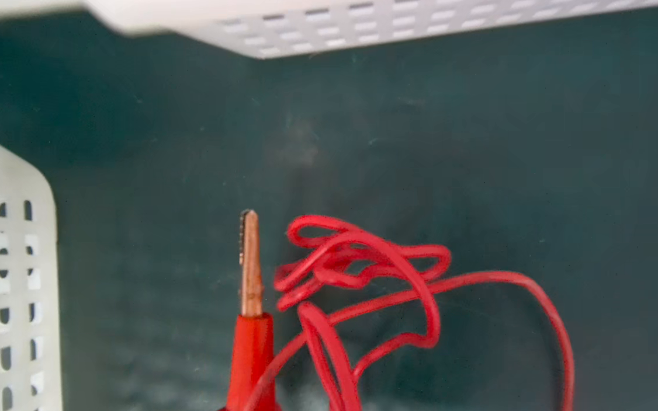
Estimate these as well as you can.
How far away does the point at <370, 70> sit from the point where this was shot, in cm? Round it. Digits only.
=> 14
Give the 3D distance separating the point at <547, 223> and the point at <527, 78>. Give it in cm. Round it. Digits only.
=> 5
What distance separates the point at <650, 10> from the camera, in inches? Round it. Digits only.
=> 5
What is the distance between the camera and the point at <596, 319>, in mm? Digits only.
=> 122
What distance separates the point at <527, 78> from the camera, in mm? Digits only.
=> 134
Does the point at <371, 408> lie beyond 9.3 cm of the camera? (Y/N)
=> Y
